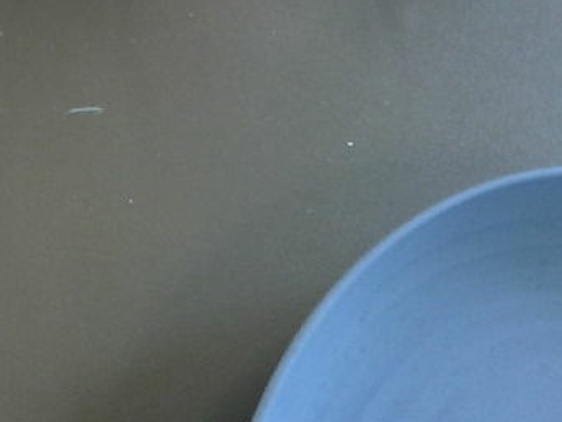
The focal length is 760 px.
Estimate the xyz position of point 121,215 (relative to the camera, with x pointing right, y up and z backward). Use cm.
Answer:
(-4.2, -0.1, -19.7)

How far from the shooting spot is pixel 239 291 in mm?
201

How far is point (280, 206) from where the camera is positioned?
0.212 meters

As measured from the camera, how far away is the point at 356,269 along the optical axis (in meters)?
0.180

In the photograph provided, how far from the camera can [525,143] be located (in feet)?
0.809

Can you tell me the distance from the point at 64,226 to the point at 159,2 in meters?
0.074

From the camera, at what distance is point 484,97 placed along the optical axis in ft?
0.810

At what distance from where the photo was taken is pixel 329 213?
0.217 metres

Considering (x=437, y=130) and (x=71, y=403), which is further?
(x=437, y=130)

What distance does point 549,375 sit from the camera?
0.222 metres

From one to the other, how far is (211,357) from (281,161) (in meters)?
0.059

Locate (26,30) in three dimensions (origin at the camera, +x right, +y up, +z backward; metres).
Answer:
(-0.070, 0.050, -0.204)

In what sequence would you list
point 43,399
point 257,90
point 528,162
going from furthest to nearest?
point 528,162, point 257,90, point 43,399

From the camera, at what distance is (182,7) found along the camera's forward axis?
22.2 cm

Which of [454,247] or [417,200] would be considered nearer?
[454,247]

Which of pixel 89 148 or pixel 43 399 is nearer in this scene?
pixel 43 399

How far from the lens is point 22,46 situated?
0.202 meters

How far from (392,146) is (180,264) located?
75 mm

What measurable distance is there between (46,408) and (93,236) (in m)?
0.044

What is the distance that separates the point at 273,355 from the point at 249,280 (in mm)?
21

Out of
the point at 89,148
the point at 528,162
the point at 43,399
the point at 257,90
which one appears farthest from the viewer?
the point at 528,162

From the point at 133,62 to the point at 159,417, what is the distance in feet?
0.318

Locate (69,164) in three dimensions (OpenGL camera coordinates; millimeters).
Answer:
(-56, 12, -196)
